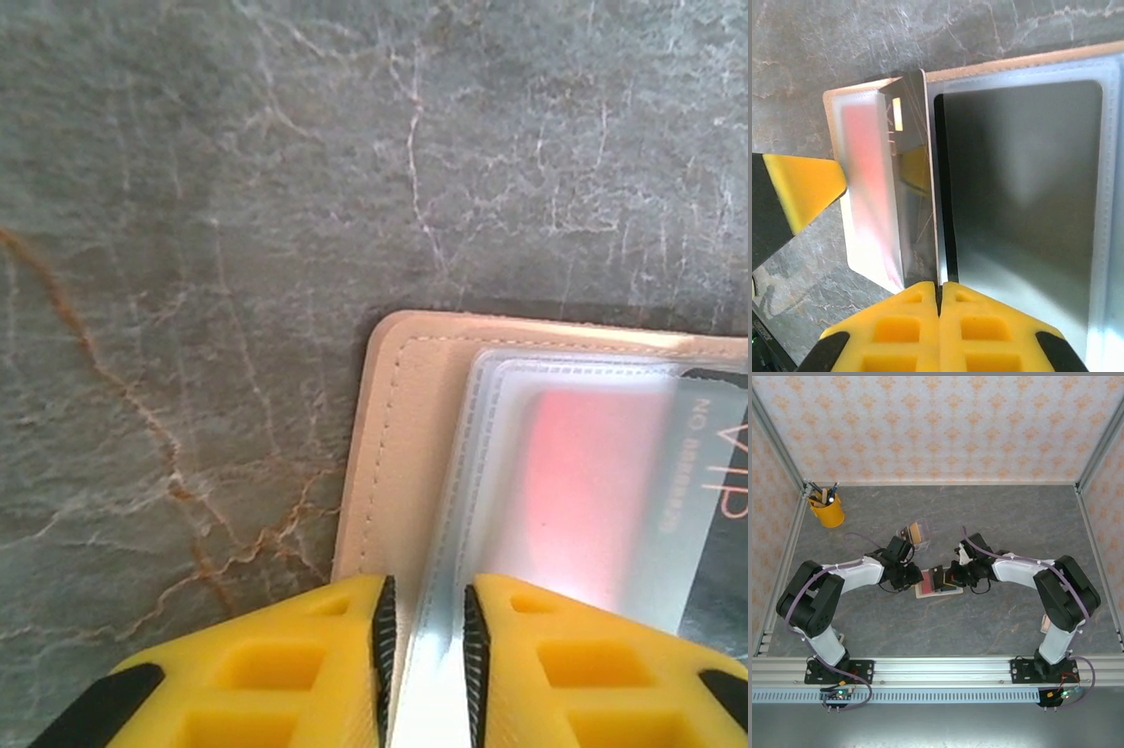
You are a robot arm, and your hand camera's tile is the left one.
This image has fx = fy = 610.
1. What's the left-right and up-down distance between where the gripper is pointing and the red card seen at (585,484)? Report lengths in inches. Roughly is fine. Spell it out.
Right by one inch, up by one inch
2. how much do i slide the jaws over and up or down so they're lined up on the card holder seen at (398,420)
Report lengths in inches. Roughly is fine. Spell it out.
Left by zero inches, up by one inch
